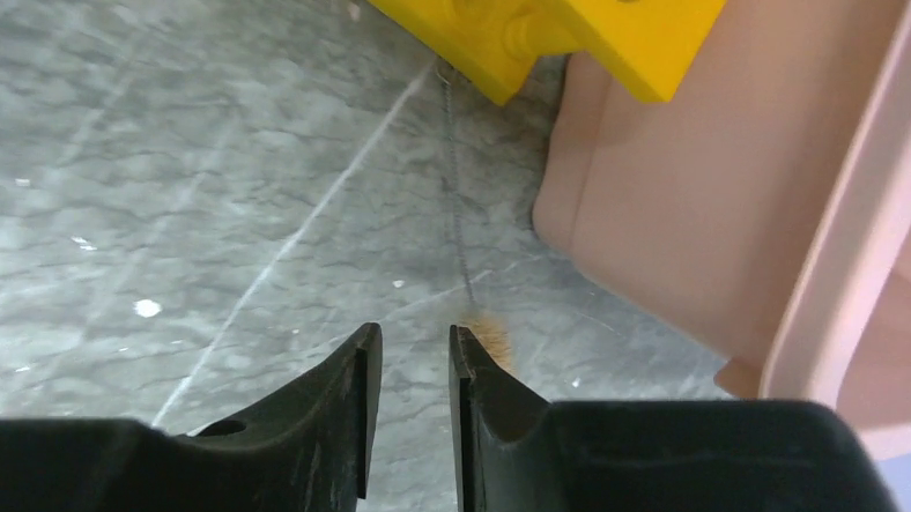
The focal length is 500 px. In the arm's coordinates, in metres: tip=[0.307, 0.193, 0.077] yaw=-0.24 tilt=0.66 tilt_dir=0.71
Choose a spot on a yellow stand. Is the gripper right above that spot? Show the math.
Yellow stand: at (491, 35)
Spot straight below the gripper: (351, 267)
Offset right in the image ≈ 0.055 m
Offset up in the image ≈ 0.090 m
Image right, in the arm's axes = (cos(yaw), sin(yaw)) = (cos(-0.24), sin(-0.24)) = (0.971, -0.238)
Image up, in the arm's axes = (-sin(yaw), cos(yaw)) = (0.238, 0.971)
Move = offset right × image right + offset up × image up = 0.055 × (0.971, -0.238) + 0.090 × (0.238, 0.971) = (0.075, 0.074) m
Target = tip + move = (0.307, 0.193) + (0.075, 0.074) = (0.382, 0.267) m
Length of the move = √(0.075² + 0.074²) = 0.105 m
Lined up (within 0.02 m)? 0.105 ≥ 0.02, so no
